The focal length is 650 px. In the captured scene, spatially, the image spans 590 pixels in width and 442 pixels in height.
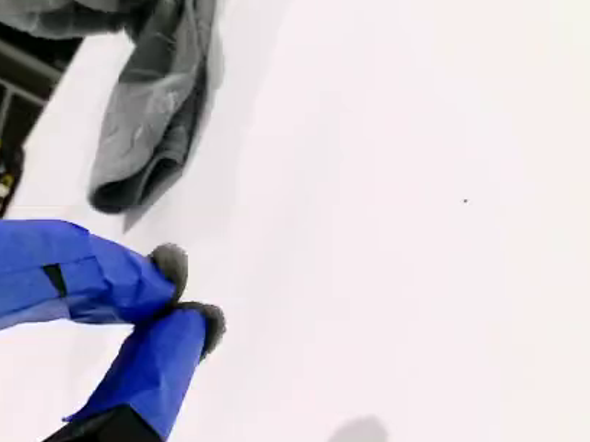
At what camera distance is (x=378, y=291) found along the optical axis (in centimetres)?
18.7

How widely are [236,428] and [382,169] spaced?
0.315ft

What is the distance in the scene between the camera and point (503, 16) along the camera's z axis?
0.622 feet

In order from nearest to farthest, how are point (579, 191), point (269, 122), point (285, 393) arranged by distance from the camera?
point (579, 191) < point (285, 393) < point (269, 122)

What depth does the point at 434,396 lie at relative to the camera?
158 millimetres

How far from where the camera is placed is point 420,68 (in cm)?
21.0

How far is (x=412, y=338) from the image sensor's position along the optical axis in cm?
17.0

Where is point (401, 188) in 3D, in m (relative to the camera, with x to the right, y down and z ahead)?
(0.031, -0.009, 0.196)

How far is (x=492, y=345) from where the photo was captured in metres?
0.152

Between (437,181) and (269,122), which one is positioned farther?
(269,122)

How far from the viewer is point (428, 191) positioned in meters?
0.186

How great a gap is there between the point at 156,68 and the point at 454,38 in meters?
0.189

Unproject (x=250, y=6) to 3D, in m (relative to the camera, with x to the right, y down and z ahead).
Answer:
(-0.022, -0.107, 0.331)

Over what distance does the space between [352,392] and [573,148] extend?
0.271 ft

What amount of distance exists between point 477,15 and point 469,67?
17mm

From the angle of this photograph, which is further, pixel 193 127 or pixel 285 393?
pixel 193 127

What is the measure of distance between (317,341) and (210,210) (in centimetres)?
10.4

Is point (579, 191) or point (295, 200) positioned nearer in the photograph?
point (579, 191)

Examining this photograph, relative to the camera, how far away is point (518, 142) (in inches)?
6.65

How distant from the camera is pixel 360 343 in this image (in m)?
0.184

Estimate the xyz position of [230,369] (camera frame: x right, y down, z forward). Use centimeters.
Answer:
(-2.3, 5.2, 22.6)

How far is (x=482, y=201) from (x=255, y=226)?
0.331ft

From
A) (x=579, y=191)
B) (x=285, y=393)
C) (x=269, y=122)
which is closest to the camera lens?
(x=579, y=191)
